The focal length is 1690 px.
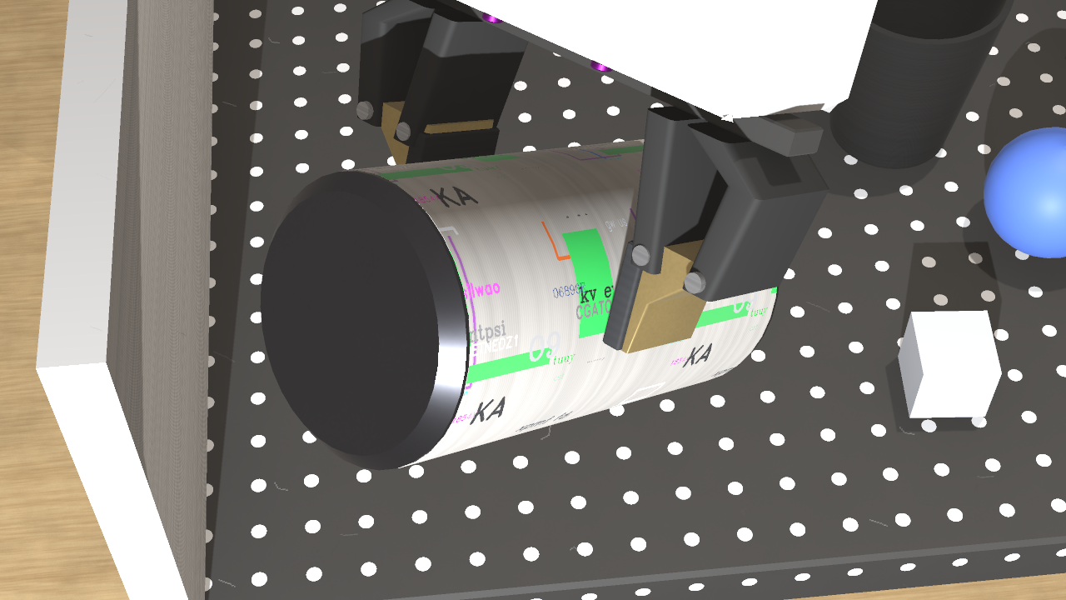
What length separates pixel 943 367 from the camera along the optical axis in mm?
673

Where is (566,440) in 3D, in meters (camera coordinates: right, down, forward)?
(0.014, 0.057, 0.689)

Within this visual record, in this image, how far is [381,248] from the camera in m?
0.355

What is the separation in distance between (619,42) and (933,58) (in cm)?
38.7

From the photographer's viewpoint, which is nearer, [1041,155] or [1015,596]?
[1041,155]

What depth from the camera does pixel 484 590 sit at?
64.8cm

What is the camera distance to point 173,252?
2.095 feet

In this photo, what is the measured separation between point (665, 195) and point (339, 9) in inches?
20.18

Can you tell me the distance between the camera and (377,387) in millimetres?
362

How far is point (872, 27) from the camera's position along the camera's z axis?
2.316ft

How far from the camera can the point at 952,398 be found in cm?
68.5

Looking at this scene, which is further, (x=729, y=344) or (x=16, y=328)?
(x=16, y=328)

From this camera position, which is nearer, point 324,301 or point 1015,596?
point 324,301

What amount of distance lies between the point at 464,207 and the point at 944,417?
0.390 meters

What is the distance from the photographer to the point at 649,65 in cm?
35.0

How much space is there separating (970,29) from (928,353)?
0.169 meters

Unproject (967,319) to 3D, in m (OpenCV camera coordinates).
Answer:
(0.177, 0.008, 0.688)
